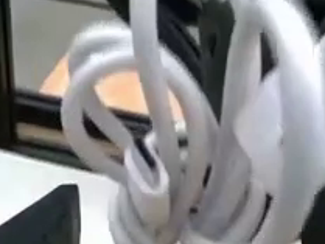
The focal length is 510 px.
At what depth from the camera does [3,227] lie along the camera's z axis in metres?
0.076

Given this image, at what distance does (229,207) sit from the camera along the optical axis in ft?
0.313

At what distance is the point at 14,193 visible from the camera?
0.247 m

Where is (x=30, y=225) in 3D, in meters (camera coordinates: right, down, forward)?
(-0.021, 0.017, 0.079)

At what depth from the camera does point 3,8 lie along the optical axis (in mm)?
294

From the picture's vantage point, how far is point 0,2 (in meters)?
0.291

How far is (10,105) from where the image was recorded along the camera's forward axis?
330 millimetres

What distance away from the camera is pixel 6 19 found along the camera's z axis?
30.0 cm

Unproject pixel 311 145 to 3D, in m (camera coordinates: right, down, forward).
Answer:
(0.022, 0.003, 0.074)

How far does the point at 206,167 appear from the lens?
9.8 centimetres

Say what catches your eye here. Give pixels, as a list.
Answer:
- white coiled USB-C cable (198, 145)
